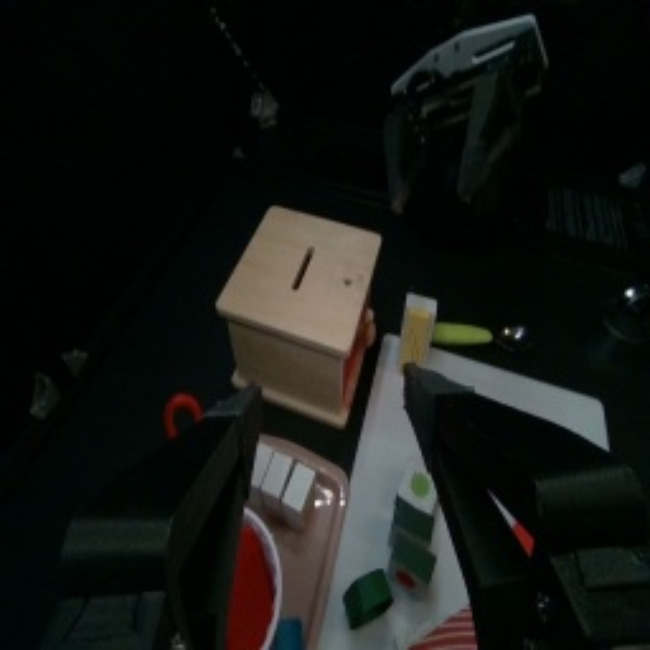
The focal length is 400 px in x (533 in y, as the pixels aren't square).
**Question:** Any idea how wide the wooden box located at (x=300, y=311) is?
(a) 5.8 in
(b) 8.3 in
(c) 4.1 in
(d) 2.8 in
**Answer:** a

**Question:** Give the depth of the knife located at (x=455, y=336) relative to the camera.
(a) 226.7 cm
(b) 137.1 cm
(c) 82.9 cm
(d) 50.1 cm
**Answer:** d

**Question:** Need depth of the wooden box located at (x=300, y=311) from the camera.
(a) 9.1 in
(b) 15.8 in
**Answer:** b

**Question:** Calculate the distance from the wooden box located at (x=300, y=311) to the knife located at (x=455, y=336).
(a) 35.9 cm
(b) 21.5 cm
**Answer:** b

